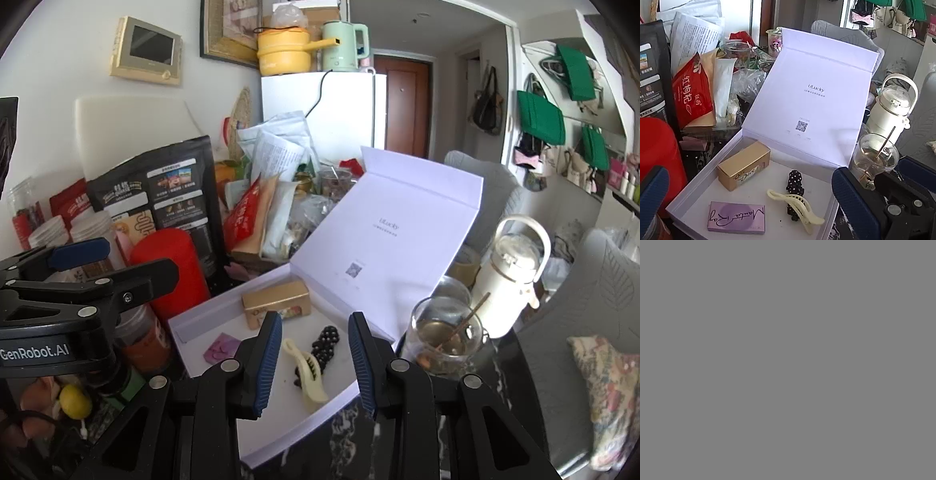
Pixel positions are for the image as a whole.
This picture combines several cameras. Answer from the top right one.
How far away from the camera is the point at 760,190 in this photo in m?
0.352

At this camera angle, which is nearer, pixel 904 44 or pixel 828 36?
pixel 828 36

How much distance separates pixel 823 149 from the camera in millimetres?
372

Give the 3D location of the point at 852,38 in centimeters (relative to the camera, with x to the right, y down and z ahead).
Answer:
(28.6, -33.5, 77.2)

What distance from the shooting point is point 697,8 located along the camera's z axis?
44.3 centimetres

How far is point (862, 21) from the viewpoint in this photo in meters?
1.732

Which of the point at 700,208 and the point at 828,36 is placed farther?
the point at 828,36

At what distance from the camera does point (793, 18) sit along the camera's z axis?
3.056 m

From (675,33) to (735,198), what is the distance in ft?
1.473

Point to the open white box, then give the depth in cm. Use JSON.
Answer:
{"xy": [697, 188], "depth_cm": 29.7}

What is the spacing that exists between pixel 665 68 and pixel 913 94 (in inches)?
20.39

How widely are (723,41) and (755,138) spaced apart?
415 millimetres

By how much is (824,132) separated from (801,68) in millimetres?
154

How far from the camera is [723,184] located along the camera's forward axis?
1.110 ft

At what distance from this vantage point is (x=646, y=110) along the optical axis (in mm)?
268

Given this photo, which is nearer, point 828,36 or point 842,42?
point 842,42

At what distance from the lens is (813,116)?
0.396m

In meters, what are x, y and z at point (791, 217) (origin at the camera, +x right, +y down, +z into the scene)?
(0.012, 0.160, 0.305)
